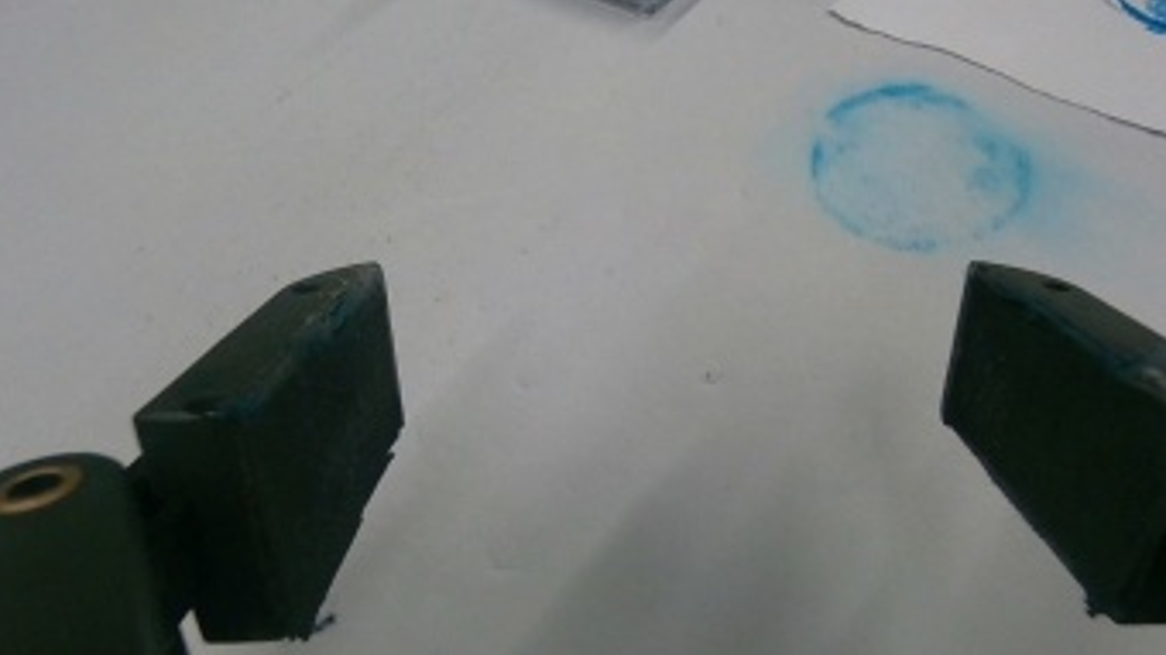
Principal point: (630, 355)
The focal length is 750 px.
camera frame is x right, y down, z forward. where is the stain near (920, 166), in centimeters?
[6.3, -4.1, 16.0]

